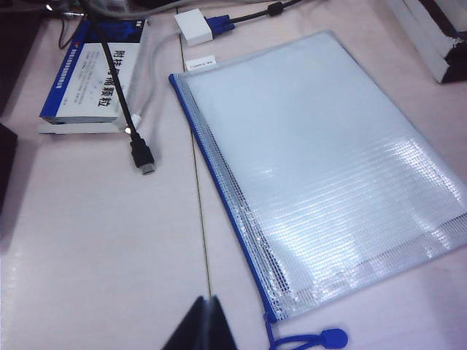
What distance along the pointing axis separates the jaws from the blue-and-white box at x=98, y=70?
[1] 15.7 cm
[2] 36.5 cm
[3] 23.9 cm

2

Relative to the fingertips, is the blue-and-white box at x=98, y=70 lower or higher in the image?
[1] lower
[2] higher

2

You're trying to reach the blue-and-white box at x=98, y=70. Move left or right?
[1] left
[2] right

1

